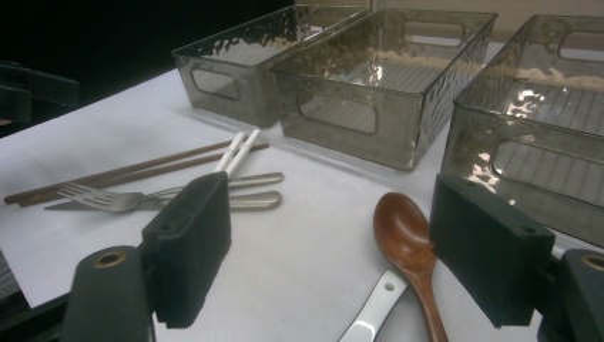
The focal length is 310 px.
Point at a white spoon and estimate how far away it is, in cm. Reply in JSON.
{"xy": [369, 317], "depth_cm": 16.8}
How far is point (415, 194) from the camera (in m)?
0.256
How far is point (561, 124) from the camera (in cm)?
30.5
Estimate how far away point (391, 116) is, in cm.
25.1
